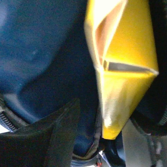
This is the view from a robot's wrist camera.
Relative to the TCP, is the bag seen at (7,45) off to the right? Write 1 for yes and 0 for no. 0
